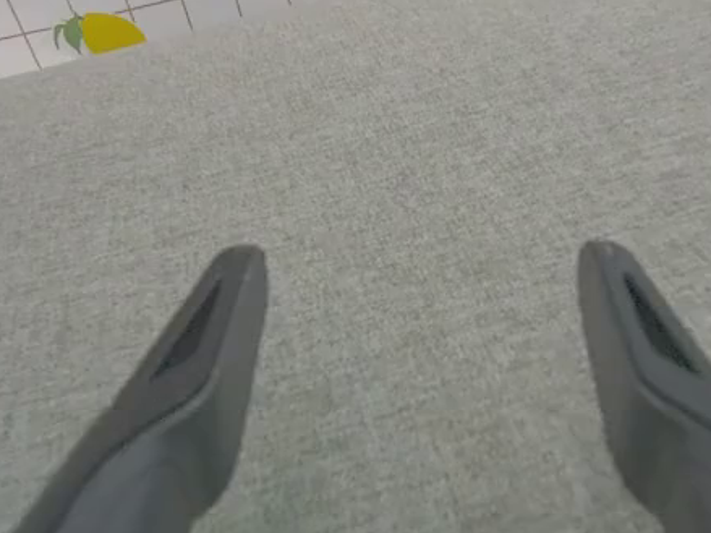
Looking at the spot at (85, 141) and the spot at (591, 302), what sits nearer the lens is the spot at (591, 302).
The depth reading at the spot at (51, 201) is 190 mm.
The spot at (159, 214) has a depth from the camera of 177 mm.
